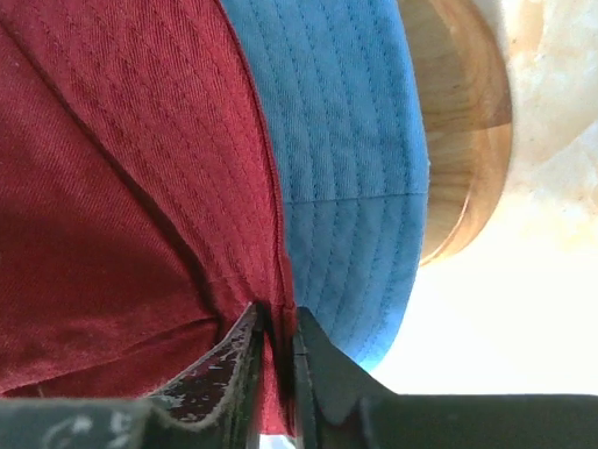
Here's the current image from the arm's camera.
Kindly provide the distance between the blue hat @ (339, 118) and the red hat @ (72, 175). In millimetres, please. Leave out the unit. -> 86
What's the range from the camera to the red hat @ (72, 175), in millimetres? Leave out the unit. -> 146
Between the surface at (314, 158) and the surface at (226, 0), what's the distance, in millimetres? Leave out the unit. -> 51
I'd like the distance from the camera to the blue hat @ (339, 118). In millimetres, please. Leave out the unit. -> 137
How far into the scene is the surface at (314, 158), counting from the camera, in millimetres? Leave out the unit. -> 138
